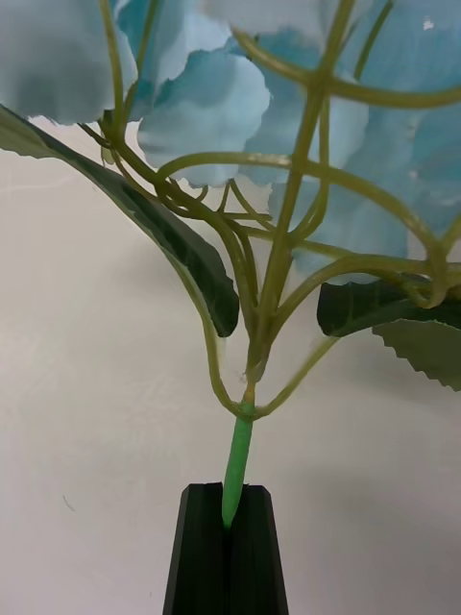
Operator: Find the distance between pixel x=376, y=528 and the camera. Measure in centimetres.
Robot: That's 17.1 centimetres.
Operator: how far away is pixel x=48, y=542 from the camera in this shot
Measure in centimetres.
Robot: Roughly 22.0 centimetres.
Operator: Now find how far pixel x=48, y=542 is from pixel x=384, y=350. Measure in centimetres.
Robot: That's roughly 22.0 centimetres.
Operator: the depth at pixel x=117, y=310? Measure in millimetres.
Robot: Its depth is about 189 millimetres.
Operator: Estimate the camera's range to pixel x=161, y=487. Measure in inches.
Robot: Somewhere near 7.7 inches.
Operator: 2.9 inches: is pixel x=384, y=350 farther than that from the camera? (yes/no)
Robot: Yes.
